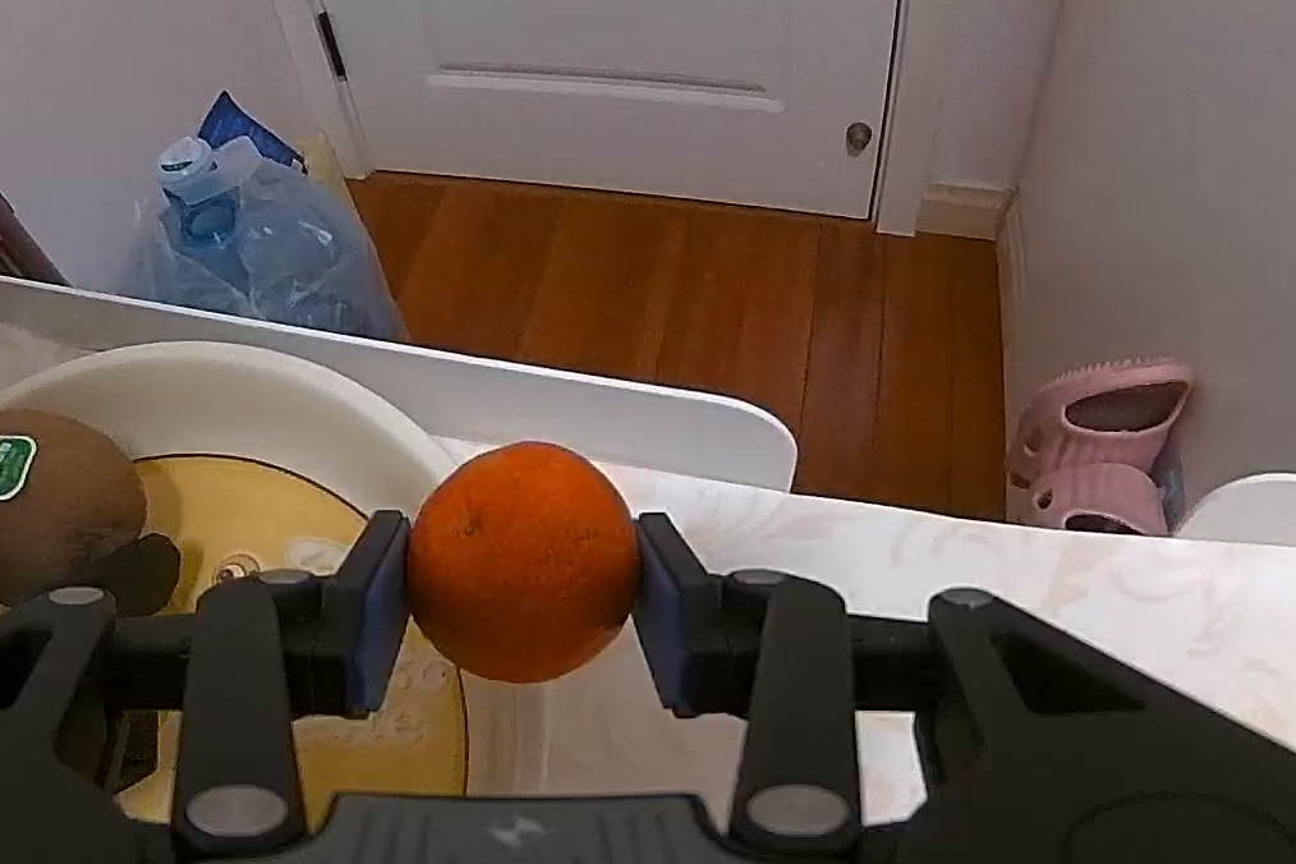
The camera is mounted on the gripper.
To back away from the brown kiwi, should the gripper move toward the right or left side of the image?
right
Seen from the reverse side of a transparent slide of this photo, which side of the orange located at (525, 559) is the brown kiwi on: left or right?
right
